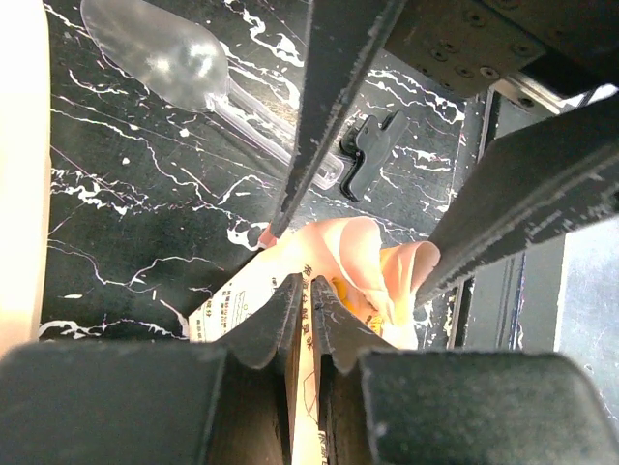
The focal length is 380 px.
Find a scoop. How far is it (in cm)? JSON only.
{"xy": [168, 52], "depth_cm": 29.4}
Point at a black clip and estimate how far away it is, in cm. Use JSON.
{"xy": [370, 142], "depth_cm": 33.9}
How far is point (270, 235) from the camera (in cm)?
30.7
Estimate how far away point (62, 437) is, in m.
0.030
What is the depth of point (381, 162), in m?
0.354
